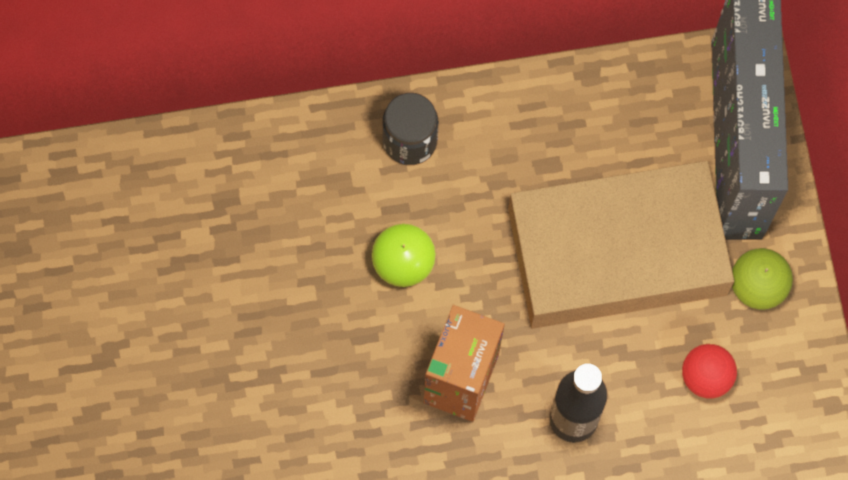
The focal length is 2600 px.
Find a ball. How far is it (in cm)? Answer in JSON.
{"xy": [709, 371], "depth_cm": 311.5}
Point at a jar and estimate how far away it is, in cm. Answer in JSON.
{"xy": [410, 129], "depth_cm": 316.0}
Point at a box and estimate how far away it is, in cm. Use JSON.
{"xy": [749, 117], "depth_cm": 304.1}
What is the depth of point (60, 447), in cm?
314.6
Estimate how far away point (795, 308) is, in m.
3.205
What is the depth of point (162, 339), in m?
3.184
